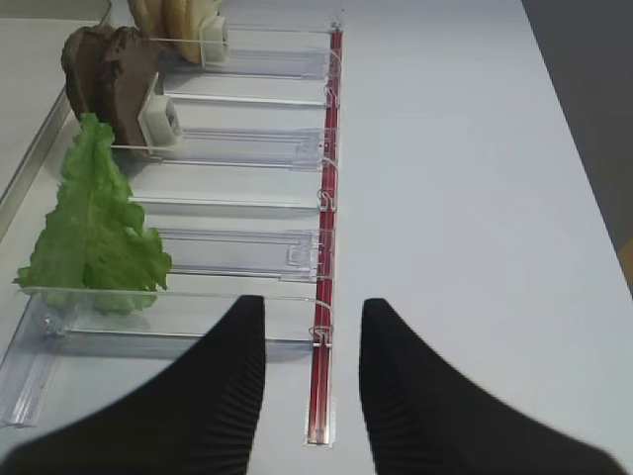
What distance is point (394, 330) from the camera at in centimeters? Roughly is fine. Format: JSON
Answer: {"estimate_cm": 10}
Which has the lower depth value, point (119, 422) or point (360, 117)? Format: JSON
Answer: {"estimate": "point (119, 422)"}
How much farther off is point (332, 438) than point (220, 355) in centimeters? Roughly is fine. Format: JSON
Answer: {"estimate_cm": 18}
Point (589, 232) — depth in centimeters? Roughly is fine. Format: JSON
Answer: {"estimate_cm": 35}
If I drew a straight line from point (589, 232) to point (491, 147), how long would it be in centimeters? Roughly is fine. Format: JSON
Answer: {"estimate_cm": 10}
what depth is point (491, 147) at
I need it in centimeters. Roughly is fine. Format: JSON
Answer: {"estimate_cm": 40}
